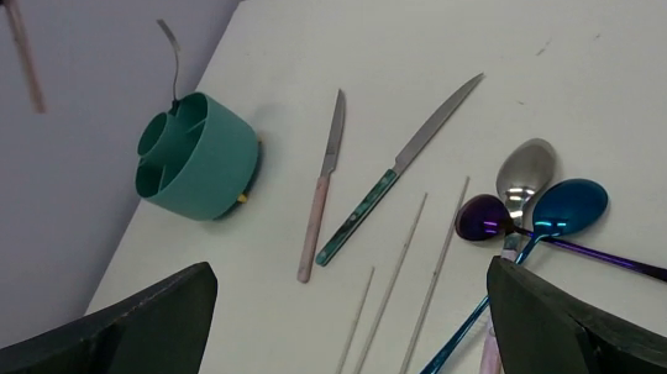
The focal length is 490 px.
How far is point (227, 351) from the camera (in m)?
0.502
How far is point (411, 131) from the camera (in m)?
0.466
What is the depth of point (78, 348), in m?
0.082
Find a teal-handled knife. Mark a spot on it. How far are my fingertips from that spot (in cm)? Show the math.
Where the fingertips would meet: pixel (350, 270), depth ≈ 14.9 cm
Teal-handled knife: pixel (435, 122), depth ≈ 44.7 cm
Ahead = object depth - fingertip depth = 44.7 - 14.9 = 29.8 cm
Right of the fingertips ≈ 6.7 cm
Down from the fingertips ≈ -9.6 cm
Straight-line distance = √(ahead² + right² + down²) = √(29.8² + 6.7² + (-9.6)²) = 32.0 cm
